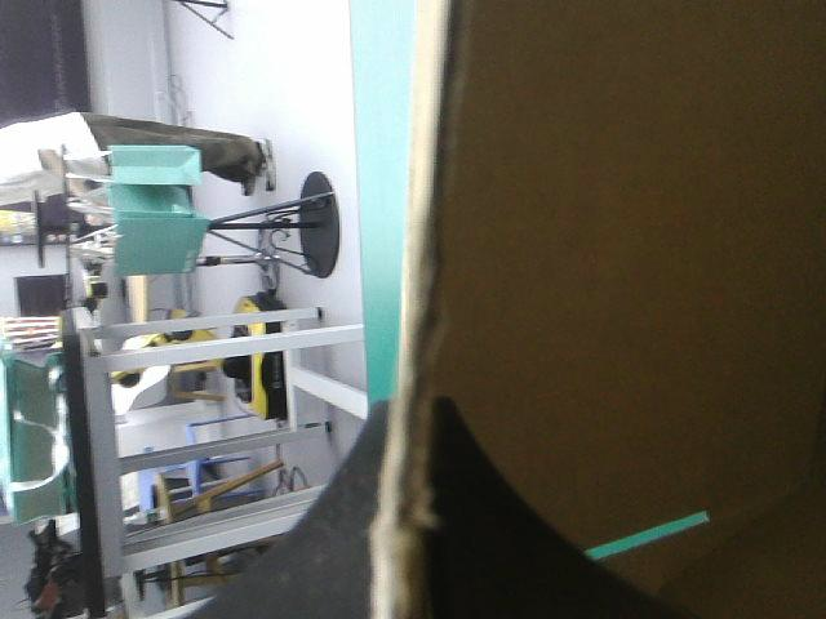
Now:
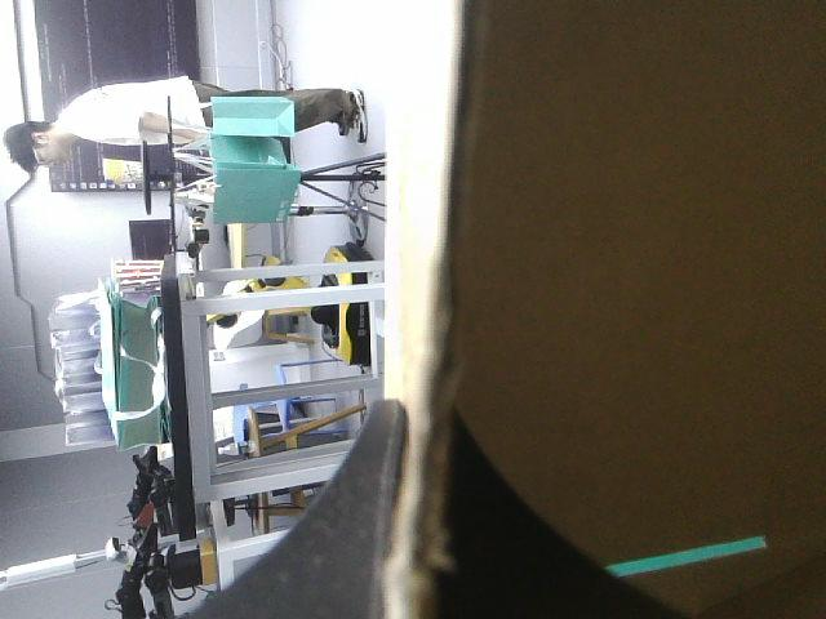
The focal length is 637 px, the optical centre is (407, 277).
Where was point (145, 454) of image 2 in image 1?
[42, 529]
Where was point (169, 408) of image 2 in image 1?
[74, 474]
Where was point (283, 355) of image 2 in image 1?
[190, 414]
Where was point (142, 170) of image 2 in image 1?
[34, 222]
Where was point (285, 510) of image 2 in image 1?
[202, 578]
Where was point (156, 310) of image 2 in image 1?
[56, 368]
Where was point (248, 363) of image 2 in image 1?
[152, 424]
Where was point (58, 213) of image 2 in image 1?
out of view
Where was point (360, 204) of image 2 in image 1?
[271, 252]
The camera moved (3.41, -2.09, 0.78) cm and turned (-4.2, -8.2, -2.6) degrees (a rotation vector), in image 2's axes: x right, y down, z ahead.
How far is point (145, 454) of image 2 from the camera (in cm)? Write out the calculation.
Same point in image 1: (42, 529)
Lens distortion: small
Corrected for the turn = (42, 529) rotated by (4.2, 8.2, 2.6) degrees = (153, 448)
Parallax in x = 153 - 145 = 8 px, too small to triangulate
Depth by eye ~ 274.7 cm
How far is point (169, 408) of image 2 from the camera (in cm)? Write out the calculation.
Same point in image 1: (74, 474)
Lens distortion: small
Corrected for the turn = (74, 474) rotated by (4.2, 8.2, 2.6) degrees = (181, 402)
Parallax in x = 181 - 169 = 12 px
Pixels from centre = 181 - 407 = -226 px
Depth = (focal length * move right - pixels from centre * move ahead) / parallax = (637 * 3.41 - (-226) * 0.78) / 12 = (2172.17 - (-176.28)) / 12 = 2348.45 / 12 = 195.7 cm
